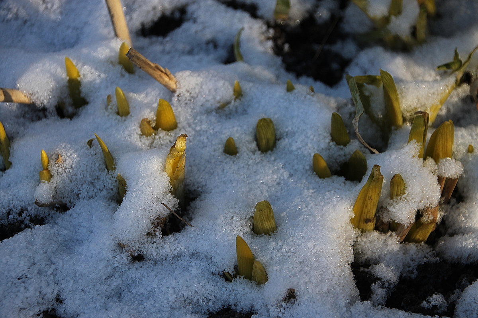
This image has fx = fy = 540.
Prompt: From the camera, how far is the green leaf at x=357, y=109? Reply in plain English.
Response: Roughly 435 millimeters from the viewpoint.

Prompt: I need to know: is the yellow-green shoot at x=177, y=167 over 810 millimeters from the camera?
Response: no

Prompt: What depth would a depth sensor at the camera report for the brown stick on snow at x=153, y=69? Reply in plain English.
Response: The brown stick on snow at x=153, y=69 sits about 464 millimeters away.

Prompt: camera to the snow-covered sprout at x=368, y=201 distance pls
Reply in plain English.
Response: I'd estimate 393 millimeters.

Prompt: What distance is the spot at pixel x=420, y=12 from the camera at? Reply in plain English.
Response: It's roughly 522 millimeters from the lens.

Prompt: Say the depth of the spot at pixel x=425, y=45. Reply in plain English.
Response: It's 548 millimeters away.

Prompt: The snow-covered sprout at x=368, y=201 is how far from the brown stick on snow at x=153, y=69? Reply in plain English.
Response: Close to 211 millimeters.

